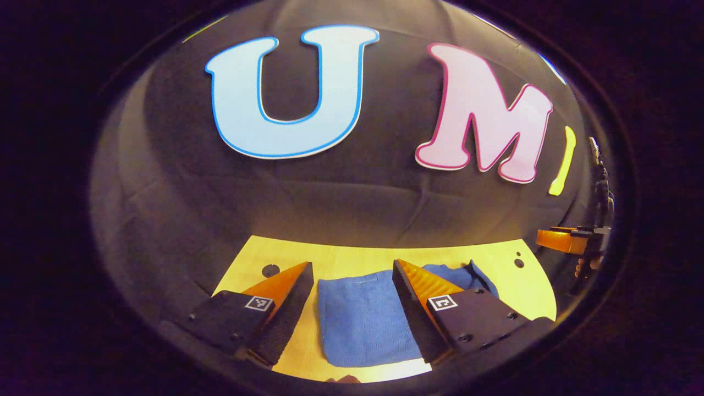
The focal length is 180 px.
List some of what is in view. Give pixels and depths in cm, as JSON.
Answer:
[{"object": "wooden table", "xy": [352, 256], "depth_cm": 49.4}, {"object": "blue knitted garment", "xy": [366, 319], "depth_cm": 34.1}]

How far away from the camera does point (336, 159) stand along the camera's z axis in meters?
0.319

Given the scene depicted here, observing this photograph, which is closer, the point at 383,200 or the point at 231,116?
the point at 231,116

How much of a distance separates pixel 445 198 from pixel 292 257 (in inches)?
17.60

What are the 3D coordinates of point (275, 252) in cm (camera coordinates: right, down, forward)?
(-23.1, 17.0, 47.4)

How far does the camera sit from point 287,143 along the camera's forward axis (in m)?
0.289

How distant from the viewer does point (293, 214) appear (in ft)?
1.383

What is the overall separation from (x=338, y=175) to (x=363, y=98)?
17.5 centimetres

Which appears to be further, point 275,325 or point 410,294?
point 410,294

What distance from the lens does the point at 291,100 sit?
235 millimetres

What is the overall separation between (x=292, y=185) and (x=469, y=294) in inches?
14.27

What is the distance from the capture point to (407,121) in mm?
262

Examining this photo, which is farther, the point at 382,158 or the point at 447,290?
the point at 382,158

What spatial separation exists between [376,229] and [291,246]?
262 mm

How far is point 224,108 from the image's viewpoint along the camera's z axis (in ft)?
0.728

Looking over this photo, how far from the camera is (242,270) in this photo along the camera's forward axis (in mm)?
398

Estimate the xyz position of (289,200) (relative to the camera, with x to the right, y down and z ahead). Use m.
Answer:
(-0.146, -0.005, 0.388)

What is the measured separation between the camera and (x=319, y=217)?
0.430m
